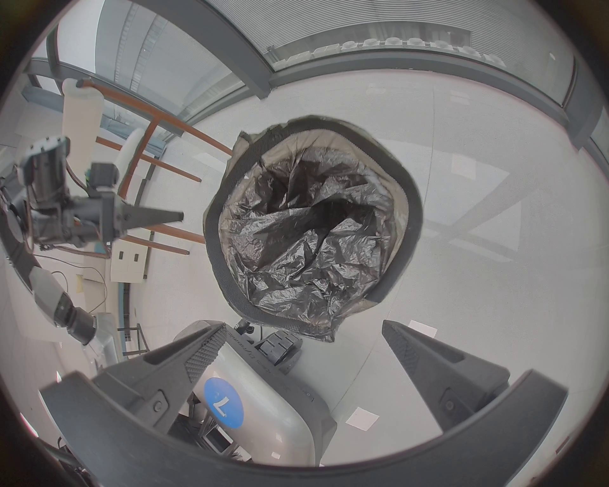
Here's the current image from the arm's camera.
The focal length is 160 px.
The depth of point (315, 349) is 374 mm.
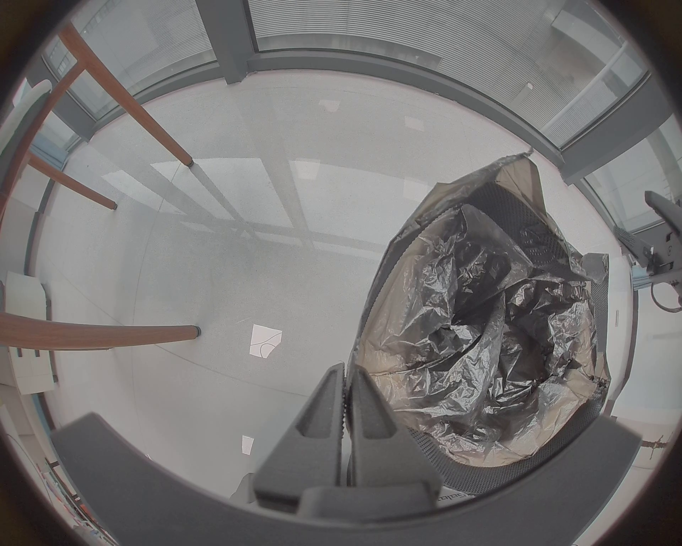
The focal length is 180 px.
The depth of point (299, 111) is 388 mm.
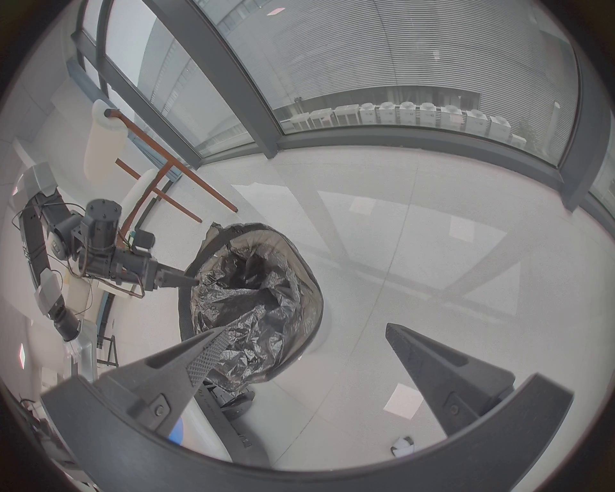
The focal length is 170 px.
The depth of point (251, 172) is 940 mm.
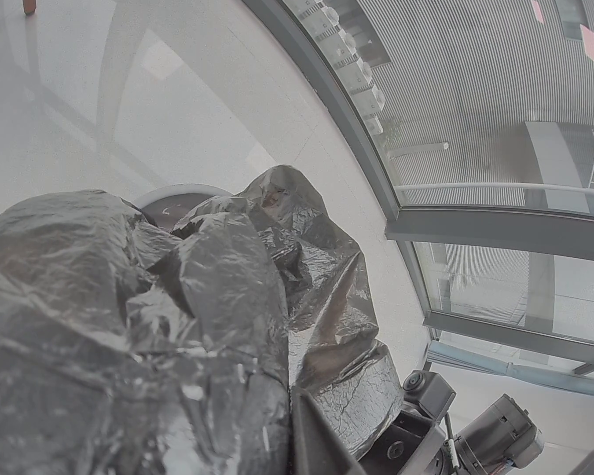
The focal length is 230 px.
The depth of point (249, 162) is 543 mm.
